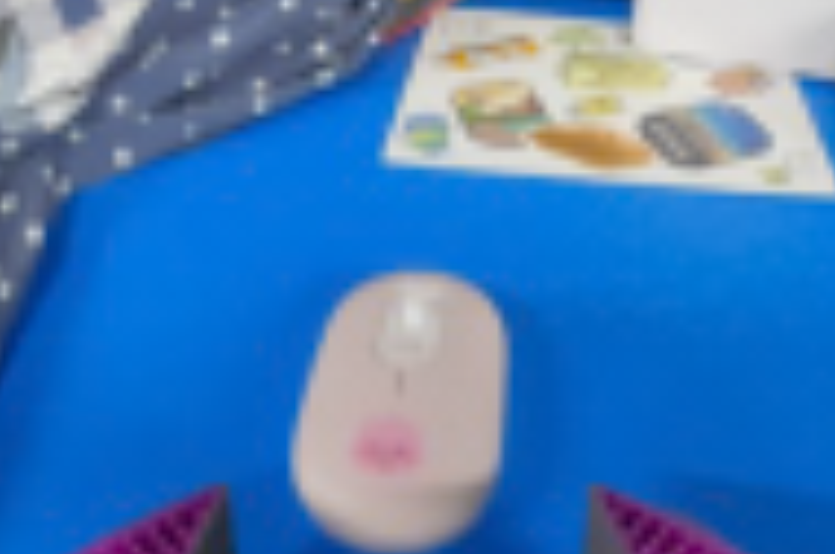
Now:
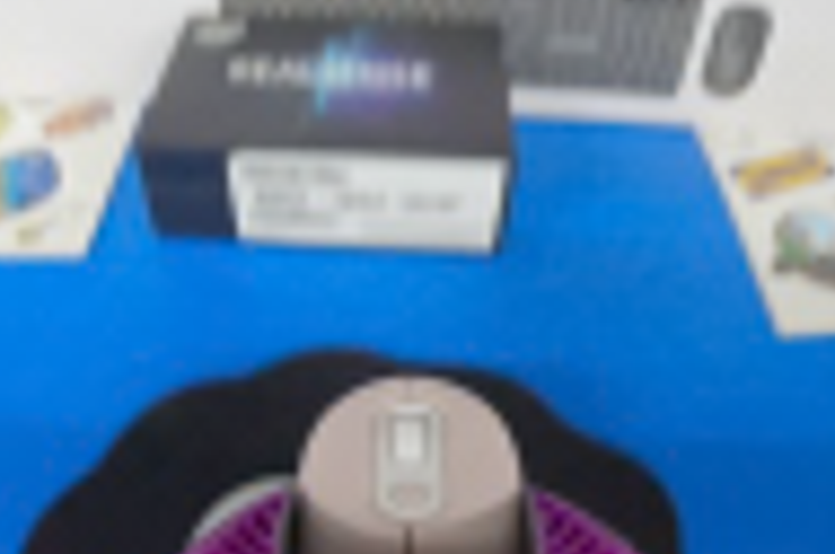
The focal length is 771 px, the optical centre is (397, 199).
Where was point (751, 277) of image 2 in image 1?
out of view
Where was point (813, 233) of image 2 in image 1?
out of view
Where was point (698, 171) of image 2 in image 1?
out of view
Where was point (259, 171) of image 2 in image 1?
out of view
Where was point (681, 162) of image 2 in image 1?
out of view
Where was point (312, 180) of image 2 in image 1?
out of view
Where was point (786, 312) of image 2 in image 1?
out of view
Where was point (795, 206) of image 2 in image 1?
out of view
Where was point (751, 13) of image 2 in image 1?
out of view
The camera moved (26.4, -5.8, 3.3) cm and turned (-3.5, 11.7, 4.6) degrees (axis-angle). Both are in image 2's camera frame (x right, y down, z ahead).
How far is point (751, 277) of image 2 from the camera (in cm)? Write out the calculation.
Match in image 1: out of view, so can't triangulate
Depth by eye: about 31.0 cm
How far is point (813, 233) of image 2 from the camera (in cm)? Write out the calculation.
Match in image 1: out of view, so can't triangulate
Depth by eye: about 32.8 cm
